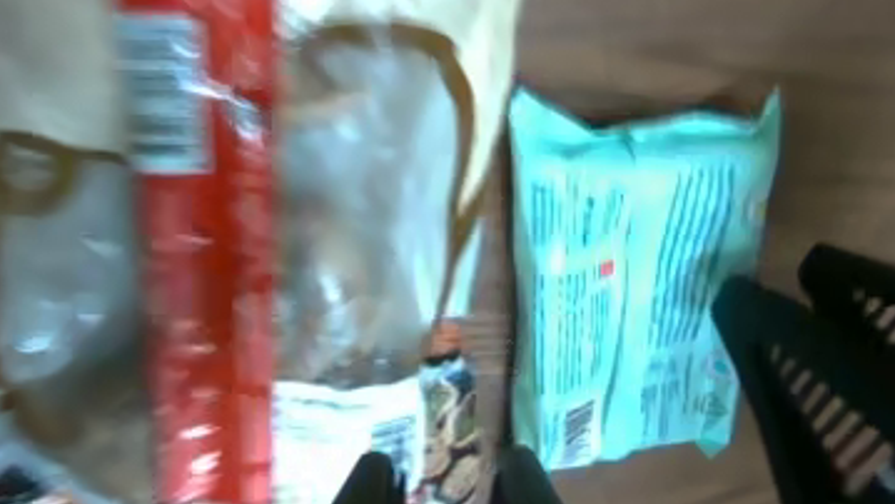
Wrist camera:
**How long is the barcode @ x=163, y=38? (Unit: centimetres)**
About 3.2 centimetres.

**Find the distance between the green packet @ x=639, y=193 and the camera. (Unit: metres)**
Its depth is about 0.214 metres.

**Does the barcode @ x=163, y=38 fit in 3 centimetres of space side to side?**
Yes

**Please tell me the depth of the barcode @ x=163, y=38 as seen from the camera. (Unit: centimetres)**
Close to 16.3 centimetres.

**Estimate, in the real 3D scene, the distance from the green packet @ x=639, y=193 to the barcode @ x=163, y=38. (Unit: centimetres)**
Roughly 12.4 centimetres in a straight line.

